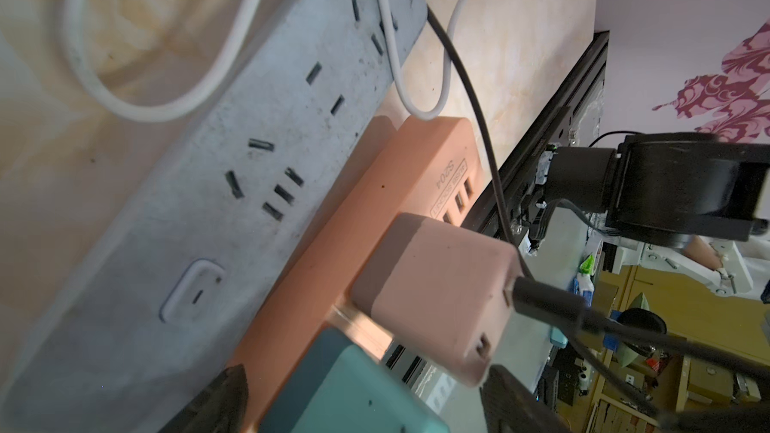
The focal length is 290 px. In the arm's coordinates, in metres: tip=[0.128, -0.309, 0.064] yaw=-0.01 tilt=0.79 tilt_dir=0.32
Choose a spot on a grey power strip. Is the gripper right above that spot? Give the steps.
Grey power strip: at (234, 175)
Where the gripper would land: (359, 387)
Error right in the picture ≈ -0.024 m
Error up in the picture ≈ 0.066 m
Picture right, in the arm's axes = (cos(yaw), sin(yaw)) = (cos(-0.01), sin(-0.01)) = (1.000, -0.010)
Picture up, in the arm's axes = (-sin(yaw), cos(yaw)) = (0.010, 1.000)
Move = error right × picture right + error up × picture up = -0.024 × (1.000, -0.010) + 0.066 × (0.010, 1.000) = (-0.023, 0.066) m
Target = tip + move = (0.128, -0.309) + (-0.023, 0.066) = (0.105, -0.243) m
Length of the move = √((-0.023)² + 0.066²) = 0.070 m
Lined up (within 0.02 m)? 0.070 ≥ 0.02, so no
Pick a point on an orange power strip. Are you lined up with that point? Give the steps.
Orange power strip: at (414, 175)
Where the gripper would land: (359, 387)
Error right in the picture ≈ 0.052 m
Error up in the picture ≈ 0.061 m
Picture right, in the arm's axes = (cos(yaw), sin(yaw)) = (cos(-0.01), sin(-0.01)) = (1.000, -0.010)
Picture up, in the arm's axes = (-sin(yaw), cos(yaw)) = (0.010, 1.000)
Move = error right × picture right + error up × picture up = 0.052 × (1.000, -0.010) + 0.061 × (0.010, 1.000) = (0.053, 0.060) m
Target = tip + move = (0.128, -0.309) + (0.053, 0.060) = (0.181, -0.249) m
Length of the move = √(0.053² + 0.060²) = 0.080 m
Lined up (within 0.02 m)? 0.080 ≥ 0.02, so no
